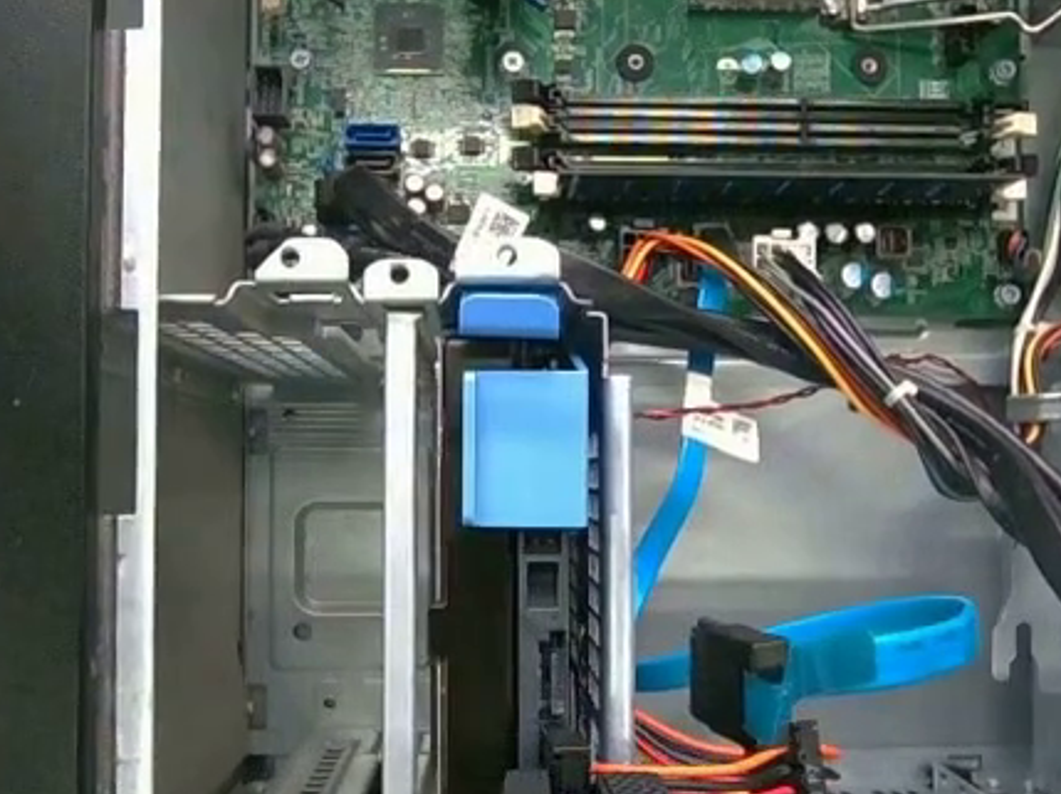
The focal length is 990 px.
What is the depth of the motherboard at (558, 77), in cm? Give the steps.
Physical size ~ 24.1 cm
Opposite edges: (253, 77), (1020, 77)
Apparent size = 1020 - 253 = 767 px
Distance = focal length * physical size / apparent size = 990 * 24.1 / 767 = 31.1 cm
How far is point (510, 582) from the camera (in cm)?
16.8
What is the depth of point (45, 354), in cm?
14.5
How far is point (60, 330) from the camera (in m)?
0.145
